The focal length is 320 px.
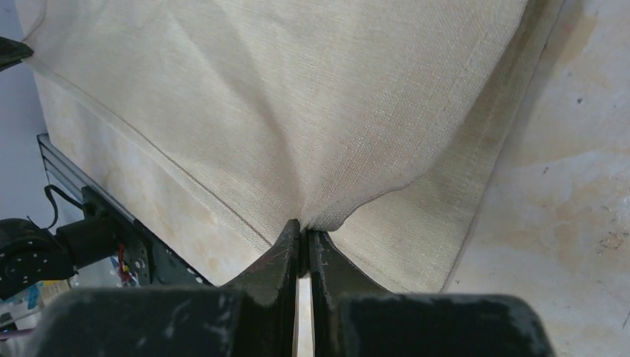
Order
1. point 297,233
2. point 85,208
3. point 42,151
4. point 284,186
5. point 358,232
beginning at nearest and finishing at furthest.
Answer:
point 297,233 < point 358,232 < point 284,186 < point 85,208 < point 42,151

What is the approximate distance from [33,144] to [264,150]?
0.623 metres

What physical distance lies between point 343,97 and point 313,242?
0.104m

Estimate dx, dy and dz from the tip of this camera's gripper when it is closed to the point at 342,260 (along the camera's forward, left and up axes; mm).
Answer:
(-55, -12, -3)

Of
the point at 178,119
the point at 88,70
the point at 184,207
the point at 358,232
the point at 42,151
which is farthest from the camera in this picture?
the point at 42,151

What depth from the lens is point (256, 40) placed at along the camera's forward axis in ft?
0.695

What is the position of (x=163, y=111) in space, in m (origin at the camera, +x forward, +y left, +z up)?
(0.305, 0.144, 0.066)

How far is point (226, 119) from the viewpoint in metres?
0.254

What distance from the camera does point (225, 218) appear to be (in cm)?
28.8

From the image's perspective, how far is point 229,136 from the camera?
0.846 feet

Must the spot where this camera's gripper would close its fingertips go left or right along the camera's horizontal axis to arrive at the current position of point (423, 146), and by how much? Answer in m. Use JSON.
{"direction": "right", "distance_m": 0.059}

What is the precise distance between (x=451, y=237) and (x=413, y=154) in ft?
0.156

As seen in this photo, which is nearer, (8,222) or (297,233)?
(297,233)

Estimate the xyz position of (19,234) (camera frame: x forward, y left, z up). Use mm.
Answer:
(370, 345, -63)

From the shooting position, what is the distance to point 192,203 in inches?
12.56

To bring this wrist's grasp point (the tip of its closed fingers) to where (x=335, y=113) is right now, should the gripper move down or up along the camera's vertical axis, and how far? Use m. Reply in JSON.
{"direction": "up", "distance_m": 0.061}

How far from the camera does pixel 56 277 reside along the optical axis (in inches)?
15.39

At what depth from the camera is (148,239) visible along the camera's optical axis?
16.30 inches

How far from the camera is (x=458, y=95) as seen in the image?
14.8 cm

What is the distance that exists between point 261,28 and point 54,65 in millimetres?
350

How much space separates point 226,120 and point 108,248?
32.0 centimetres

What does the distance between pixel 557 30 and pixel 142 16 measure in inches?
12.36

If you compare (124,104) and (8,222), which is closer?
(124,104)

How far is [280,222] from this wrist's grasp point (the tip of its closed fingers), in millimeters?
97

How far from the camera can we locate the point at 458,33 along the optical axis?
5.54 inches

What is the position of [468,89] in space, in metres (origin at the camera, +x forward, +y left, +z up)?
(0.144, -0.069, 0.041)

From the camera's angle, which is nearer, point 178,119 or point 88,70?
point 178,119
